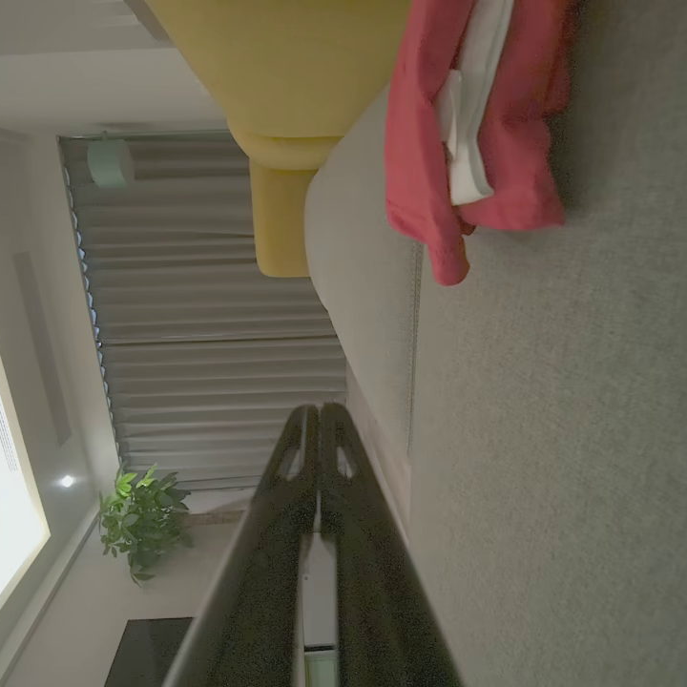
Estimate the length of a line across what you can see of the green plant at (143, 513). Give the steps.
Actual size ≈ 75.2 cm
Opposite edges: (139, 474), (150, 578)
Size in pixels = √((150 - 139)² + (578 - 474)²) = 105 px
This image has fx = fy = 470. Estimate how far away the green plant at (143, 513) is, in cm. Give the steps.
Distance = focal length × actual size / size in pixels = 470 × 75.2 / 105 = 336.6 cm
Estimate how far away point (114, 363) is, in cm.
384.8
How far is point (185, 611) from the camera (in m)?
2.978
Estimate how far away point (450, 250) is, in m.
0.209
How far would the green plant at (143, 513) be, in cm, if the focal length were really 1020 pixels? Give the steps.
Distance = focal length × actual size / size in pixels = 1020 × 75.2 / 105 = 730.5 cm
